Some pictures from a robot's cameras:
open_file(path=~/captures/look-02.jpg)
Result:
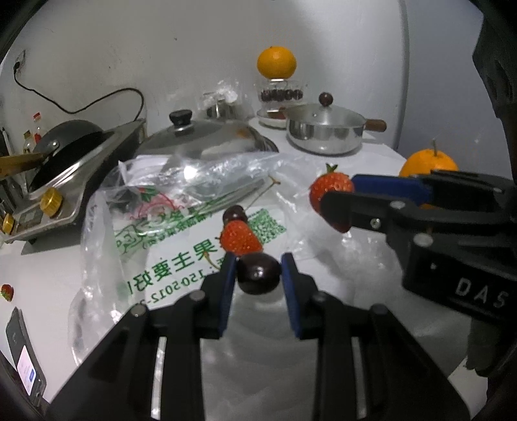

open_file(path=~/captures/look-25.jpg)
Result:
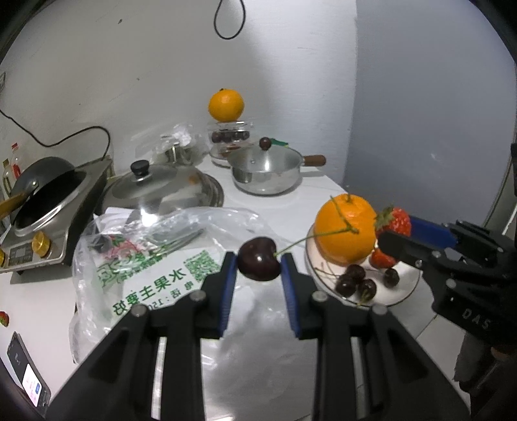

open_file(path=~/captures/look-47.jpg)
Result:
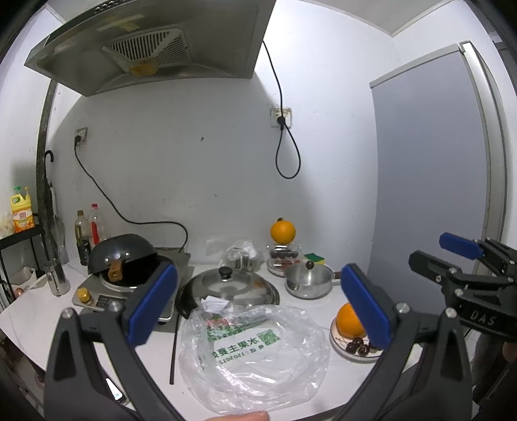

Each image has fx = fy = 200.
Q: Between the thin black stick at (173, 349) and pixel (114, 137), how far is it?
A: approx. 86.5 cm
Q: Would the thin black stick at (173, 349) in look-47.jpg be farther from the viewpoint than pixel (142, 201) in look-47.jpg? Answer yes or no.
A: no
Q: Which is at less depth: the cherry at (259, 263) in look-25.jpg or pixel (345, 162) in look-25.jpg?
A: the cherry at (259, 263) in look-25.jpg
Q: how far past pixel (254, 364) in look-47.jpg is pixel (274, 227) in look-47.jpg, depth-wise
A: approx. 39.7 cm
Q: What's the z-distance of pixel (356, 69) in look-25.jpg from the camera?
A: approx. 60.6 cm
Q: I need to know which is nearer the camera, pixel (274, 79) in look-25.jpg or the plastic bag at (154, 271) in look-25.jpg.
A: the plastic bag at (154, 271) in look-25.jpg
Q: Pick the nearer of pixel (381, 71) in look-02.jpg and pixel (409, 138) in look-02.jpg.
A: pixel (409, 138) in look-02.jpg
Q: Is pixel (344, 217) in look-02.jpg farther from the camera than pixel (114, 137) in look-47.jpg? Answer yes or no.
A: no
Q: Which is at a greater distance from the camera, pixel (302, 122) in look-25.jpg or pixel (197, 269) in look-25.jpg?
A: pixel (302, 122) in look-25.jpg
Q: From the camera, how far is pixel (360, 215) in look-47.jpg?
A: approx. 91.5 cm
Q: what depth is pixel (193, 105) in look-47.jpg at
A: approx. 72.6 cm
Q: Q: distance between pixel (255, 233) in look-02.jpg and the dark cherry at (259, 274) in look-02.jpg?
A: approx. 10.2 cm
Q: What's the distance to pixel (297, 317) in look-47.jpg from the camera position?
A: approx. 41.0 cm
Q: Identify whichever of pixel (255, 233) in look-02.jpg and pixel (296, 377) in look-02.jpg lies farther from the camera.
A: pixel (255, 233) in look-02.jpg
